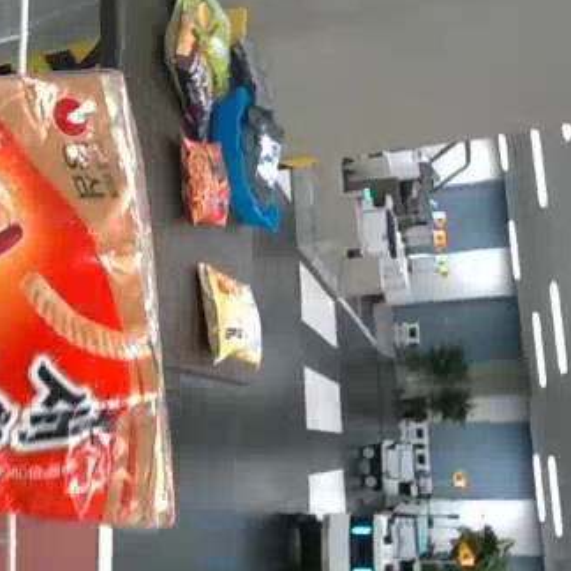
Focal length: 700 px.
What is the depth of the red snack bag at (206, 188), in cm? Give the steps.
Real span ≈ 15.1 cm
Endpoints: (204, 144), (208, 223)
Span in the image = √((208 − 204)² + (223 − 144)²) = 79 px
Distance from the camera = focal length × real span / span in the image = 700 × 15.1 / 79 = 133.8 cm
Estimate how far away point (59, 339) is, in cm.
20.2
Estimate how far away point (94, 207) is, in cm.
21.6
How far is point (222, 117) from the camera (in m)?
1.397
